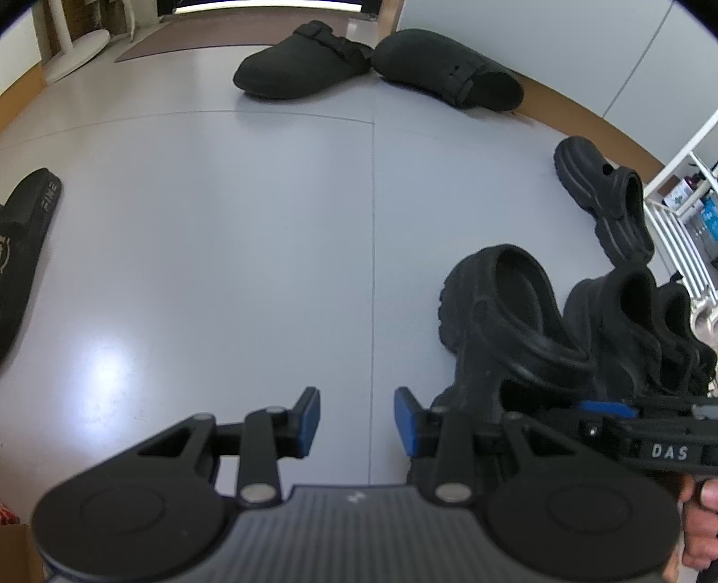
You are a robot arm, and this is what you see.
Q1. Which one is farther, camera-wise: the matching black clog at (604, 197) or the point at (158, 216)?
A1. Probably the matching black clog at (604, 197).

Q2. Which one is farther, camera-wise: the point at (253, 106) or the point at (176, 306)?
A2. Probably the point at (253, 106).

Q3. Which one is farther, camera-wise: the point at (555, 444) or the point at (164, 109)?
A3. Probably the point at (164, 109).

Q4. Which one is farther, camera-wise: the point at (391, 80) or the point at (339, 170)?
A4. Probably the point at (391, 80).

Q5. Measure the straight-line distance from the matching black clog at (604, 197) to the point at (176, 306). Report lengths in centimetres.
A5. ~56.4 cm

Q6. Distance from the point at (555, 444) to the point at (339, 170) in centimetres?
A6. About 34.4 cm.

